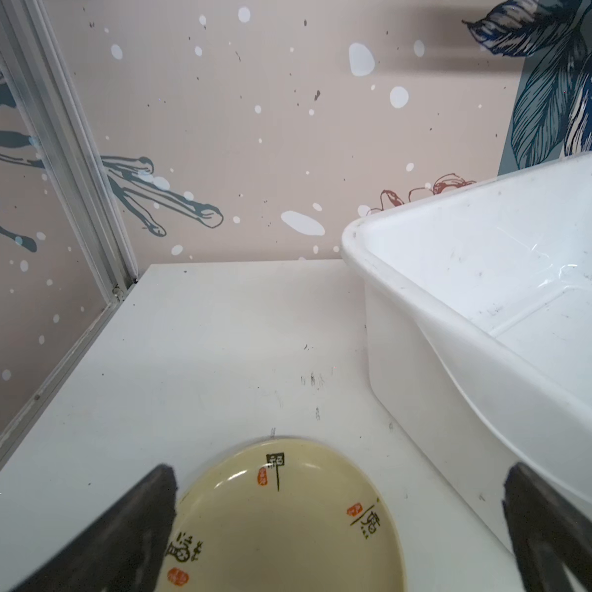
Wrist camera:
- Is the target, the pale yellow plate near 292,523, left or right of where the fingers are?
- Left.
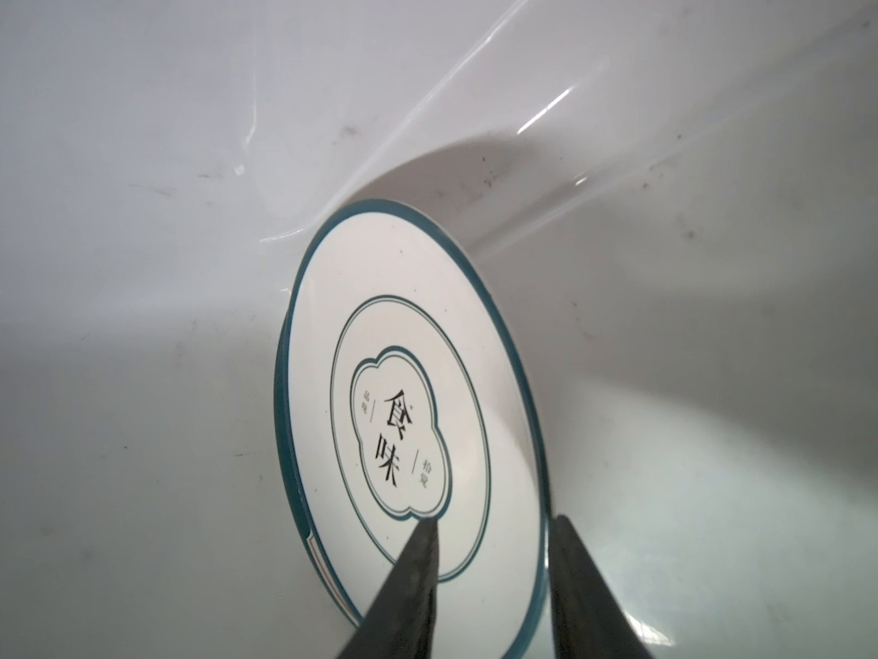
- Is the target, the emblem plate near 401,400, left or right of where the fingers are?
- Left.
